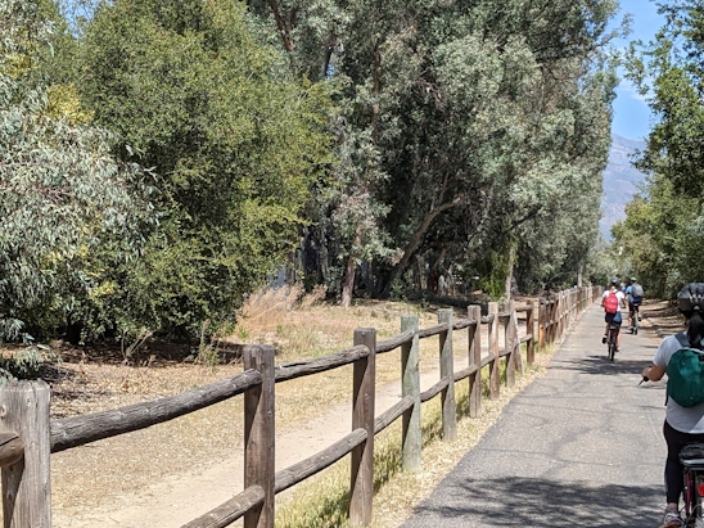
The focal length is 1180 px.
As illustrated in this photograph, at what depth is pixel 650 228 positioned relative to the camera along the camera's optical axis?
7366 centimetres

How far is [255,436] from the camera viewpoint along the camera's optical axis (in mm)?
5934

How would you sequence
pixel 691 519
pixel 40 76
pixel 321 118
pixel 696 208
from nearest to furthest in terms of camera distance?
pixel 691 519 → pixel 40 76 → pixel 321 118 → pixel 696 208

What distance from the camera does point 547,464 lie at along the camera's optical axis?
36.4ft

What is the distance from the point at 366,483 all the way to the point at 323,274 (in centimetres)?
2768

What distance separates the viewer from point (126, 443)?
41.9ft

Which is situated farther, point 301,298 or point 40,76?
point 301,298

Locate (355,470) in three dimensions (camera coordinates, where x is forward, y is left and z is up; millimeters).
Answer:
(8117, -23, -1414)

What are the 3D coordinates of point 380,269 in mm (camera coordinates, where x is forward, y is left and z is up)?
(42452, -1046, -174)

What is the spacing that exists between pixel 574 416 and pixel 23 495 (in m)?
12.1

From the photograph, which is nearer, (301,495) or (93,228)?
(301,495)

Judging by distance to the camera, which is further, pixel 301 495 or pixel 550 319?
pixel 550 319

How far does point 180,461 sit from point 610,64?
25.7 m

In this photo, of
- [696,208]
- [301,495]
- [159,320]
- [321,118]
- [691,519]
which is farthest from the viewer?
[696,208]

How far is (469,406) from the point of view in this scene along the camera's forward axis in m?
14.6

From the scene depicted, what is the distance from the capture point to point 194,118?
18161 mm

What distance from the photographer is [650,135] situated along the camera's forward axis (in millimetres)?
24832

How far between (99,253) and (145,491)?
596 centimetres

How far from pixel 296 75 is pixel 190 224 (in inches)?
487

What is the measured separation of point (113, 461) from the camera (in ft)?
38.2

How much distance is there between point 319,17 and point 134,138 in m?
13.1

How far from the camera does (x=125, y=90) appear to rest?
60.2 ft

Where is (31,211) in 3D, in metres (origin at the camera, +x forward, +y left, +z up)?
(12.12, 3.29, 0.54)
